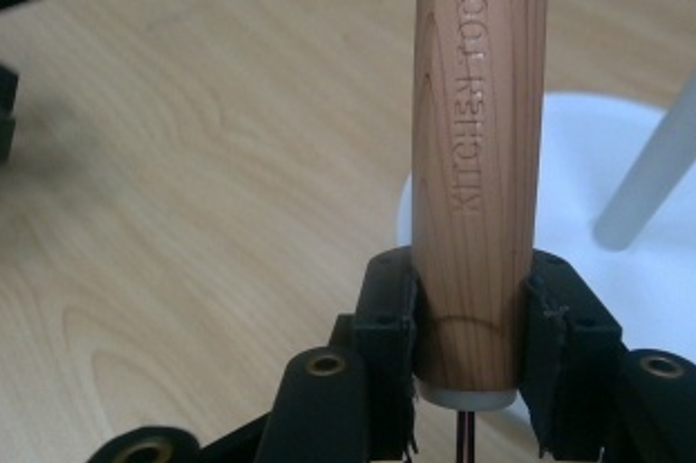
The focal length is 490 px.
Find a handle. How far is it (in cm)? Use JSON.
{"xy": [480, 36], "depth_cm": 8.3}
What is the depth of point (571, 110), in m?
0.28
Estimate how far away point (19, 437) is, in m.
0.18
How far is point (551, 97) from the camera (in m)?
0.29
